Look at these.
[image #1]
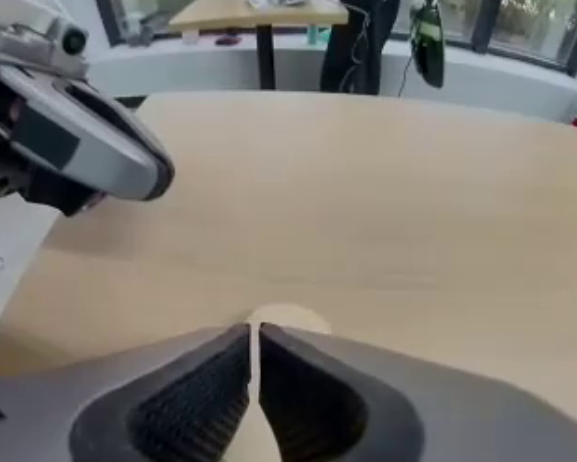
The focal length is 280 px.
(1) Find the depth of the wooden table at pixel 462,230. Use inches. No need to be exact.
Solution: 9
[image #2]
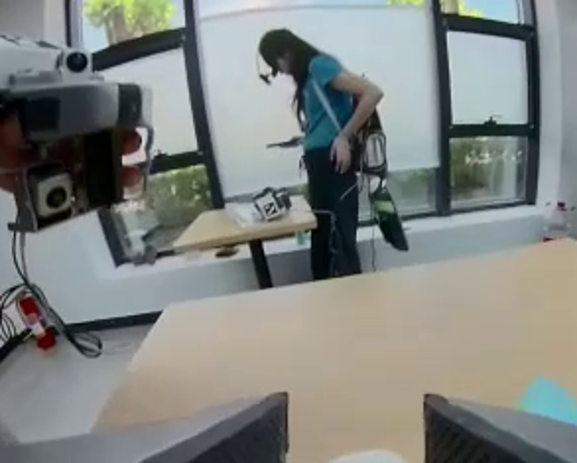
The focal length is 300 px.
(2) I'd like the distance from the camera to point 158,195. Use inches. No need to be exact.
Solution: 86
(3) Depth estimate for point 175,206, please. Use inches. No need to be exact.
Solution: 87
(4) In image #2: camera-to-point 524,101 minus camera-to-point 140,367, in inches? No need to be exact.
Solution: 56
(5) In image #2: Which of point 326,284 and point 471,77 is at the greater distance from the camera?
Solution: point 471,77
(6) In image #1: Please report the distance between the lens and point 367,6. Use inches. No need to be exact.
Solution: 31
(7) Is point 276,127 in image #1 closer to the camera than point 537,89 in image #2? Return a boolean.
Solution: True
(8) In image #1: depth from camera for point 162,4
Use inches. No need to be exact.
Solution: 55
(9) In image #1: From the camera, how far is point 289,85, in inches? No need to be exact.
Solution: 61
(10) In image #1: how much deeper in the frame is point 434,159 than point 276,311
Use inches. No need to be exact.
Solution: 4
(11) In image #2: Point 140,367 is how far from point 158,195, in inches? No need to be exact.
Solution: 76
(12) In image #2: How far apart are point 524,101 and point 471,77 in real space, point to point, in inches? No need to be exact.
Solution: 21
